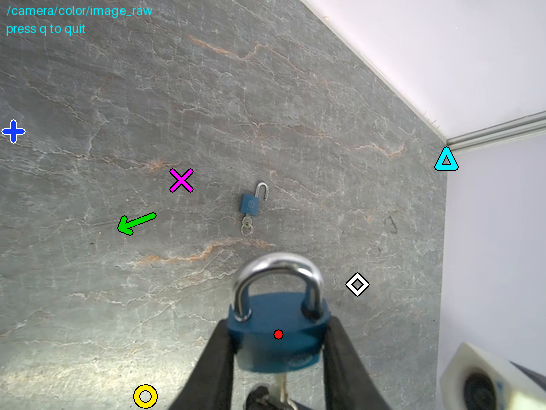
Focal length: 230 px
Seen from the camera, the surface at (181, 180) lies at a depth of 28.2cm.
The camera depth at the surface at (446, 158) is 65.8cm.
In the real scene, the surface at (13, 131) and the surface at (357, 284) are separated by 48.9cm, point to point.
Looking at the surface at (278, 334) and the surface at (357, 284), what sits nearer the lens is the surface at (278, 334).
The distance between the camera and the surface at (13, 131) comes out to 21.0cm.
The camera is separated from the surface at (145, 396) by 24.6cm.
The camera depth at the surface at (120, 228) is 24.6cm.
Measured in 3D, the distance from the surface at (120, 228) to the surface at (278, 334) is 23.6cm.
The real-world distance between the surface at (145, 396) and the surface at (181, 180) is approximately 22.3cm.
